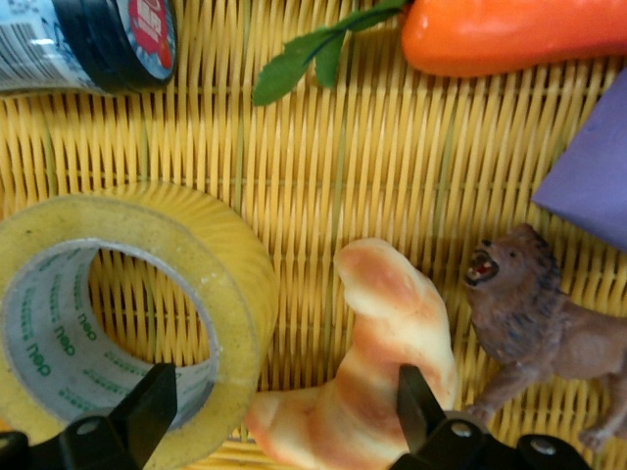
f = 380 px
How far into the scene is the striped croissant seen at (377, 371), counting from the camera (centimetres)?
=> Looking through the camera, the striped croissant seen at (377, 371) is about 15.3 centimetres away.
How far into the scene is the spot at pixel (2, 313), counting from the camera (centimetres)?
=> Looking through the camera, the spot at pixel (2, 313) is about 14.0 centimetres away.
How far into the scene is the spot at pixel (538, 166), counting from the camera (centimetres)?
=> Looking through the camera, the spot at pixel (538, 166) is about 15.8 centimetres away.
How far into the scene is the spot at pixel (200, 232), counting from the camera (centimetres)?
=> Looking through the camera, the spot at pixel (200, 232) is about 13.2 centimetres away.
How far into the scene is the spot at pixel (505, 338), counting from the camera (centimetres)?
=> Looking through the camera, the spot at pixel (505, 338) is about 14.5 centimetres away.
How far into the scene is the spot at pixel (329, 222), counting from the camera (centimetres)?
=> Looking through the camera, the spot at pixel (329, 222) is about 17.1 centimetres away.
